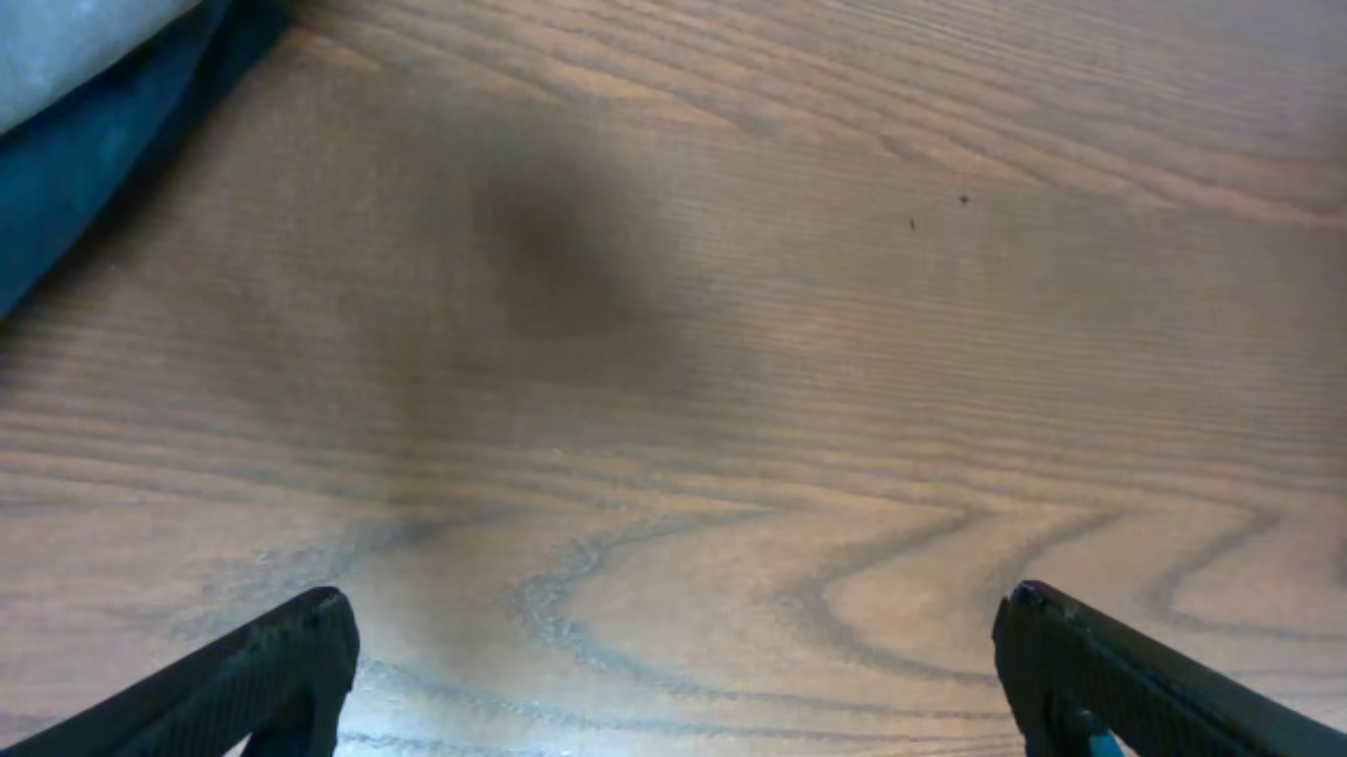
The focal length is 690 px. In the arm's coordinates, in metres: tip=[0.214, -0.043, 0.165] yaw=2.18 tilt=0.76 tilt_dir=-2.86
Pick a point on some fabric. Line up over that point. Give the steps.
Fabric: pixel (95, 139)
Going straight down, the gripper lands at: (537, 576)
Offset right in the picture ≈ -0.140 m
Offset up in the picture ≈ 0.122 m
Picture right, in the arm's axes = (cos(yaw), sin(yaw)) = (cos(2.18), sin(2.18)) = (-0.572, 0.820)
Picture up, in the arm's axes = (-sin(yaw), cos(yaw)) = (-0.820, -0.572)
Move = offset right * picture right + offset up * picture up = -0.140 * (-0.572, 0.820) + 0.122 * (-0.820, -0.572) = (-0.020, -0.185) m
New position = tip + move = (0.214, -0.043) + (-0.020, -0.185) = (0.194, -0.228) m
Length of the move = sqrt((-0.020)^2 + (-0.185)^2) = 0.186 m
Lined up before the move (within 0.02 m)? 0.186 >= 0.02, so no
